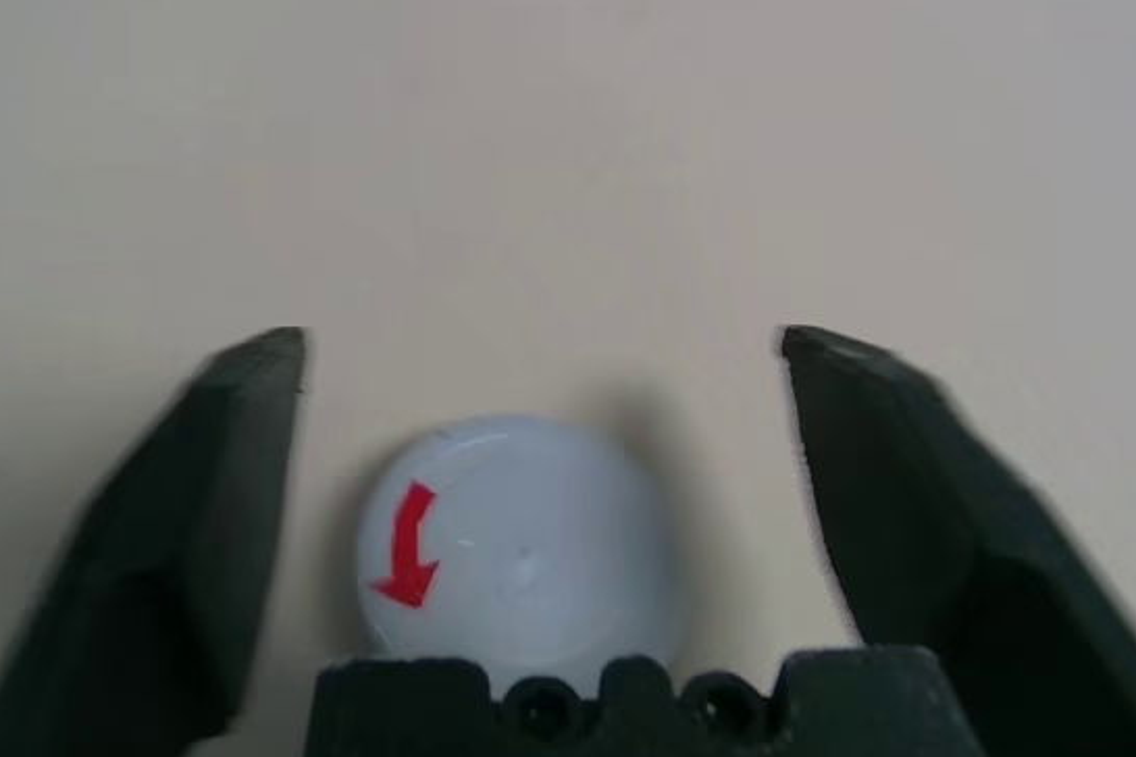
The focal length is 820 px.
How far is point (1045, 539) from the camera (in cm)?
7.4
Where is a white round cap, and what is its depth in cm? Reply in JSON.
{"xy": [512, 539], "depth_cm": 14.5}
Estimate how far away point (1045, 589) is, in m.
0.071
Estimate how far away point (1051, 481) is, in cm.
15.6
